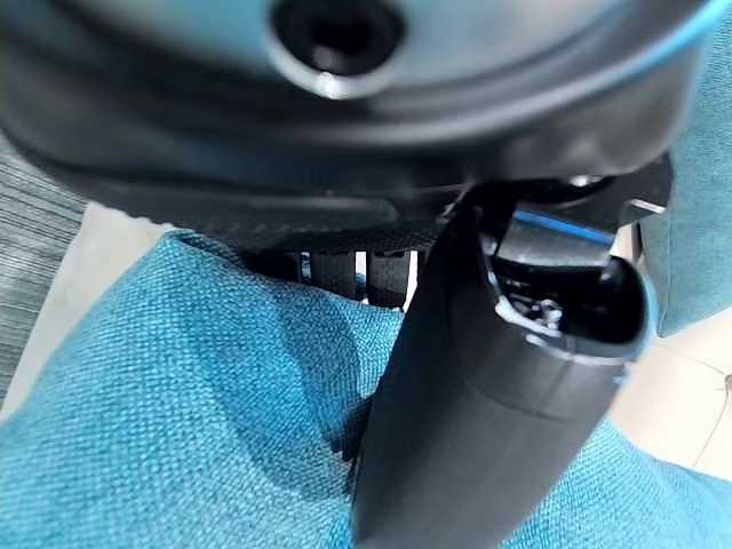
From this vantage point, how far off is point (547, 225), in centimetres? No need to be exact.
6 centimetres
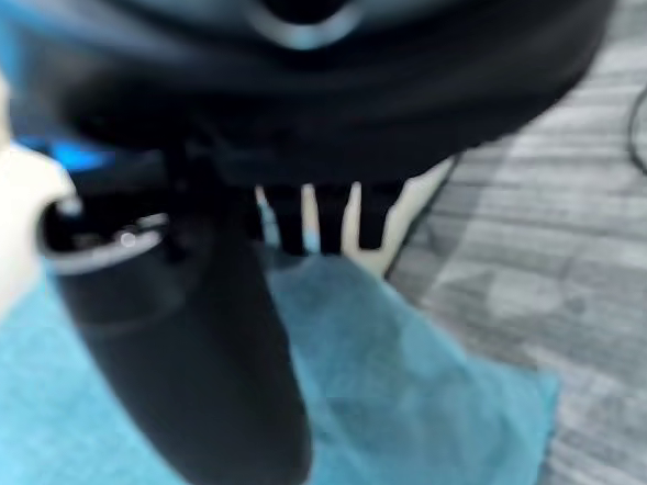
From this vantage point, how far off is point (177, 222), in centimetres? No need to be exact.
6 centimetres
